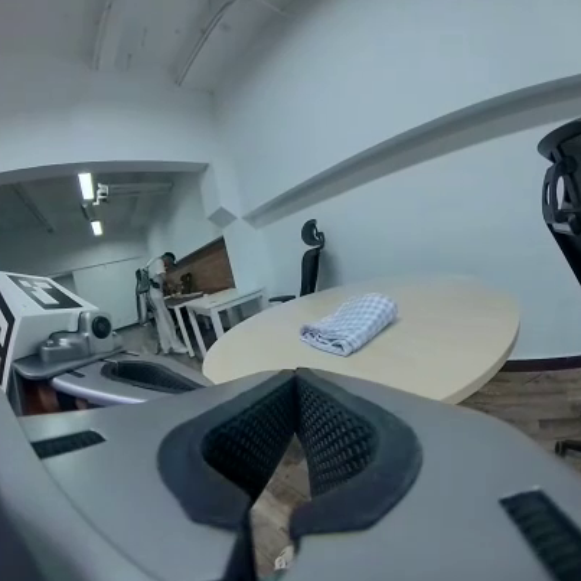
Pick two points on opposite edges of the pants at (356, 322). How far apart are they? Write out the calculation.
Physical span ≈ 23.4 cm
Edges: (314, 347), (393, 302)
Span in the image = √((393 - 314)² + (347 - 302)²) = 91 px
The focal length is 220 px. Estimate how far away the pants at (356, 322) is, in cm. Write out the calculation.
Depth = focal length · physical span / span in the image = 220 · 23.4 / 91 = 56.6 cm
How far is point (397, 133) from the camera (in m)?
1.037
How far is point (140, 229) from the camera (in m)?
5.265
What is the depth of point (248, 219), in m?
2.225
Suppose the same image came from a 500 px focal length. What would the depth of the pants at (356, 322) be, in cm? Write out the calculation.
Depth = focal length · physical span / span in the image = 500 · 23.4 / 91 = 128.6 cm
